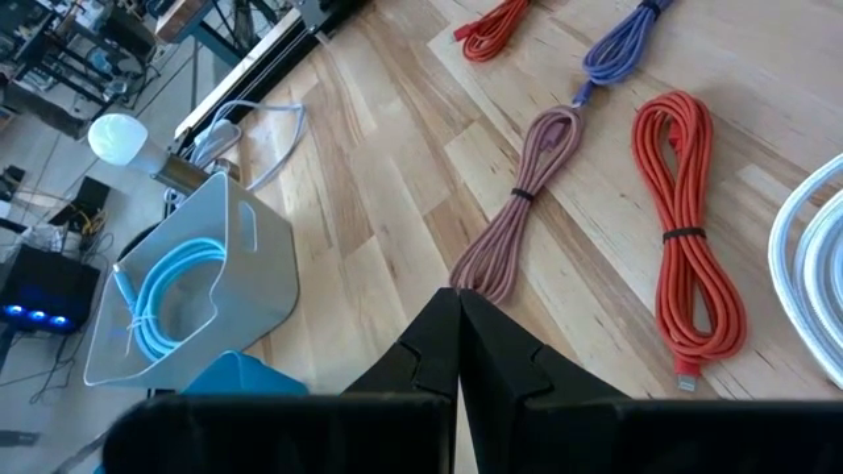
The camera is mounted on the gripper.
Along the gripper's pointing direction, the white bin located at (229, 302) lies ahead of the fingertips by 0.203 meters.
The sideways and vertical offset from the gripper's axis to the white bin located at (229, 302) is 0.165 meters left and 0.105 meters down.
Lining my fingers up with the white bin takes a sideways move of 0.165 meters left.
